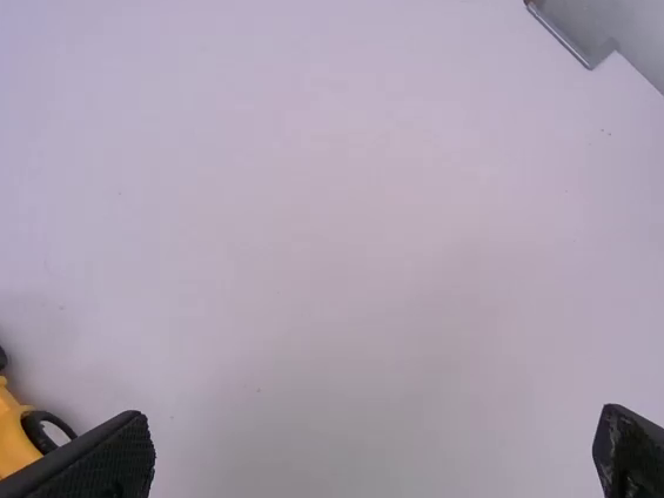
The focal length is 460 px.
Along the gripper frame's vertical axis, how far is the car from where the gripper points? 5.1 centimeters down.
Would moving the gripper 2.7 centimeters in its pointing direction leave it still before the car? Yes.
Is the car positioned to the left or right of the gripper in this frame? Left.
